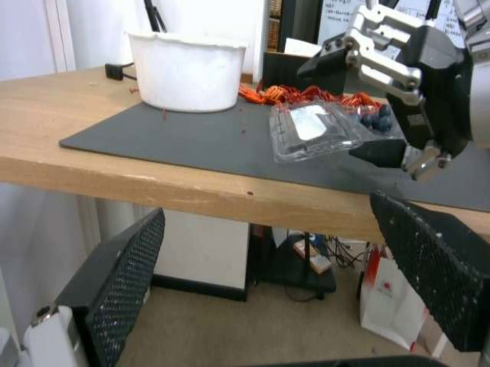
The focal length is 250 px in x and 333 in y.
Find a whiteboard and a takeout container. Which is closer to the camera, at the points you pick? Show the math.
Whiteboard: at (339, 21), depth ≈ 221.0 cm
Takeout container: at (188, 73), depth ≈ 39.6 cm
Compare the depths: 39.6 < 221.0
Answer: takeout container
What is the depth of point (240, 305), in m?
1.139
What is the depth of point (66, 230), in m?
0.851
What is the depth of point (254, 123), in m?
0.416
